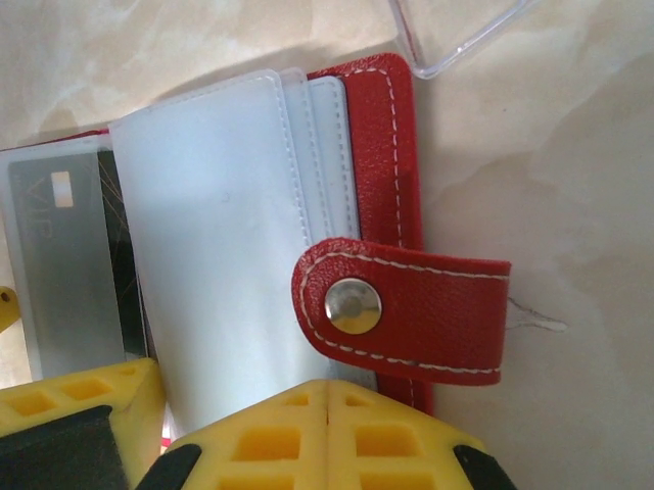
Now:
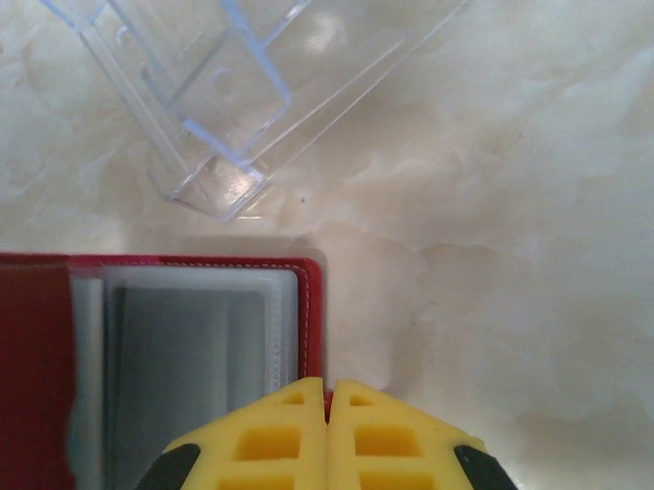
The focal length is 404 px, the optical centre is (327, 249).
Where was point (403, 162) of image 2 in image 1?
out of view
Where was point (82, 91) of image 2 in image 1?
out of view
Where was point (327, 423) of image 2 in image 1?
on the gripper
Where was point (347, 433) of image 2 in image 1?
on the gripper
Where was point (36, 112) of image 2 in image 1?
out of view
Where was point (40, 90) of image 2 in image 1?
out of view
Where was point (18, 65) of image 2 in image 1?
out of view
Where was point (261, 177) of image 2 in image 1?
out of view
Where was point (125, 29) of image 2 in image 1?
out of view
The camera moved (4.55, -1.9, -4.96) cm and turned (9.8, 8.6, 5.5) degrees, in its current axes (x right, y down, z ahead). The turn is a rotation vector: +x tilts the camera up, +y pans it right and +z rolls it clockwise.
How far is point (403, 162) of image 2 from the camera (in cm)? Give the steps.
Match in image 1: out of view, so can't triangulate
Depth by eye ≈ 11.5 cm
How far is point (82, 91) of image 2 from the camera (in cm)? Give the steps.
Match in image 1: out of view, so can't triangulate
Depth by eye ≈ 15.7 cm
